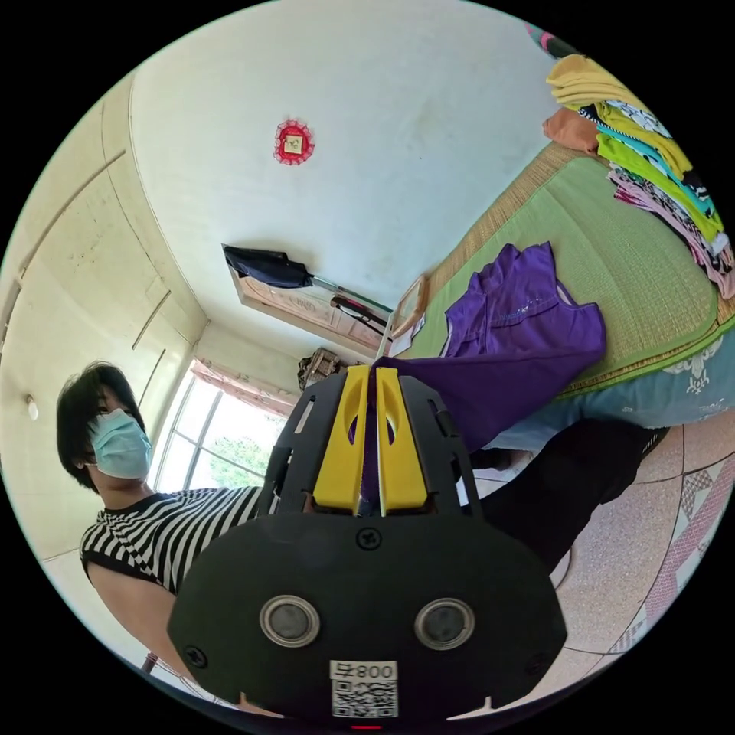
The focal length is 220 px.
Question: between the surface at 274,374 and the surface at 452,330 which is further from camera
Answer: The surface at 274,374 is the farther one.

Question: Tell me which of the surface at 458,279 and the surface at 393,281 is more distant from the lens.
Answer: The surface at 393,281 sits farther back.

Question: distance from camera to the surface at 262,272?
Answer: Its depth is about 1.75 metres.

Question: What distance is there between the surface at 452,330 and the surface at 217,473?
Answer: Looks like 4.57 metres.

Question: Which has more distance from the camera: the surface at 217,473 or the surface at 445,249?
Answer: The more distant is the surface at 217,473.

